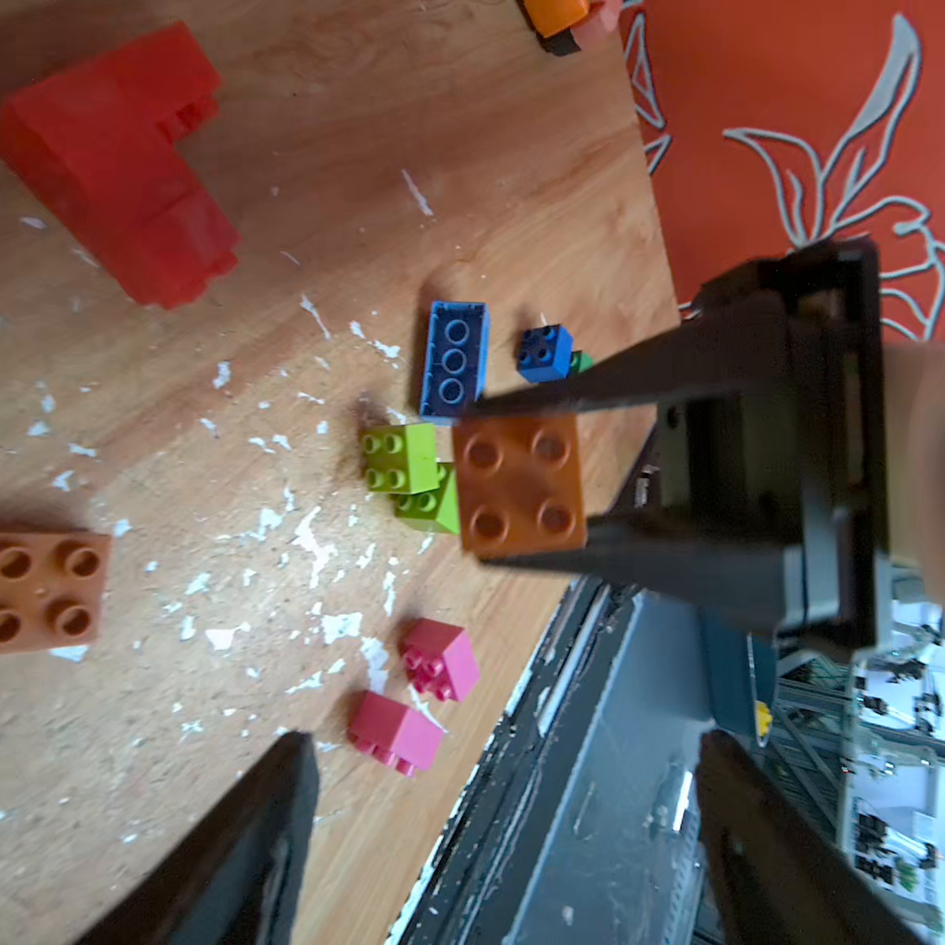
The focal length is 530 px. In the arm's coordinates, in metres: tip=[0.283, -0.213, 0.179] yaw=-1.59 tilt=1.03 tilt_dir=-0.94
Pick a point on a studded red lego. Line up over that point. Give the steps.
Studded red lego: at (439, 651)
Going straight down, the gripper lands at: (148, 628)
Error right in the image ≈ 0.126 m
Error up in the image ≈ -0.031 m
Image right, in the arm's axes = (cos(yaw), sin(yaw)) = (cos(-1.59), sin(-1.59)) = (-0.019, -1.000)
Image up, in the arm's axes = (-sin(yaw), cos(yaw)) = (1.000, -0.019)
Move = error right × image right + error up × image up = 0.126 × (-0.019, -1.000) + (-0.031) × (1.000, -0.019) = (-0.033, -0.125) m
Goal = tip + move = (0.283, -0.213) + (-0.033, -0.125) = (0.250, -0.338) m
Distance to move = √((-0.033)² + (-0.125)²) = 0.129 m
Lined up before the move (within 0.02 m)? 0.129 ≥ 0.02, so no
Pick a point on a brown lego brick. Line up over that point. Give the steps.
Brown lego brick: at (35, 582)
Going straight down, the gripper lands at: (148, 628)
Error right in the image ≈ -0.036 m
Error up in the image ≈ 0.021 m
Image right, in the arm's axes = (cos(yaw), sin(yaw)) = (cos(-1.59), sin(-1.59)) = (-0.019, -1.000)
Image up, in the arm's axes = (-sin(yaw), cos(yaw)) = (1.000, -0.019)
Move = error right × image right + error up × image up = -0.036 × (-0.019, -1.000) + 0.021 × (1.000, -0.019) = (0.022, 0.036) m
Goal = tip + move = (0.283, -0.213) + (0.022, 0.036) = (0.305, -0.177) m
Distance to move = √(0.022² + 0.036²) = 0.042 m
Lined up before the move (within 0.02 m)? 0.042 ≥ 0.02, so no
